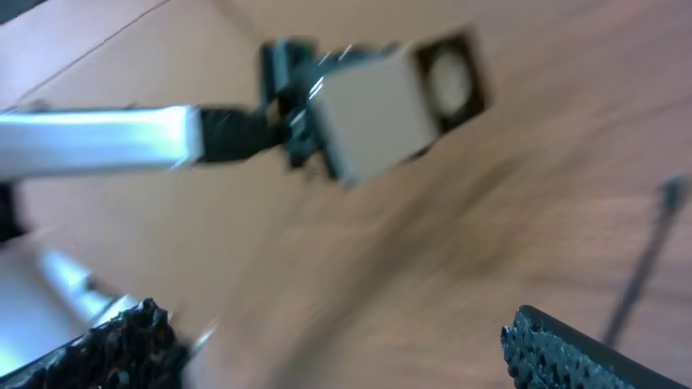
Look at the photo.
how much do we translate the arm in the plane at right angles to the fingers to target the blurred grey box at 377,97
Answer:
About 2.3 centimetres to the right and 3.1 centimetres up.
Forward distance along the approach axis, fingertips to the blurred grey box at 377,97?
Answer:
Roughly 17.2 centimetres.
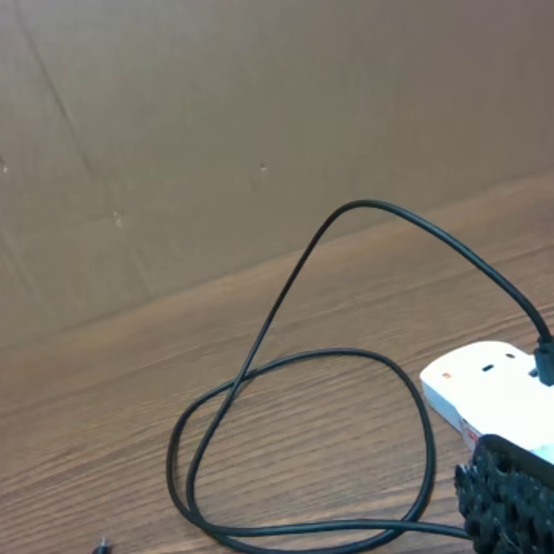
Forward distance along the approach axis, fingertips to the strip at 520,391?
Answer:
Roughly 13.3 centimetres.
